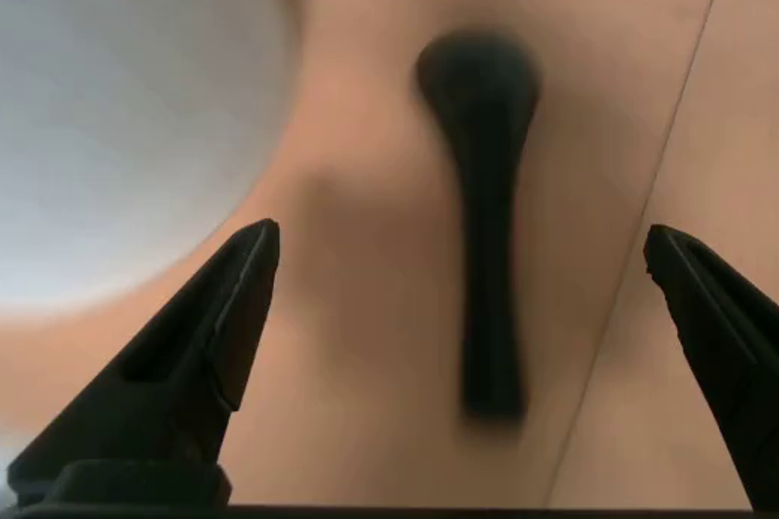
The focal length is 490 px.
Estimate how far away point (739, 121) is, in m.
0.221
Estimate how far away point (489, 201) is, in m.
0.193
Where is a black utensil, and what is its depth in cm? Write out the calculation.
Location: (486, 205)
Endpoints: (470, 30), (524, 412)
Apparent size = √((524 − 470)² + (412 − 30)²) = 386 px
Physical size ≈ 15.7 cm
Depth = focal length × physical size ÷ apparent size = 490 × 15.7 ÷ 386 = 19.9 cm
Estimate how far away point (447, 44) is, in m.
0.207
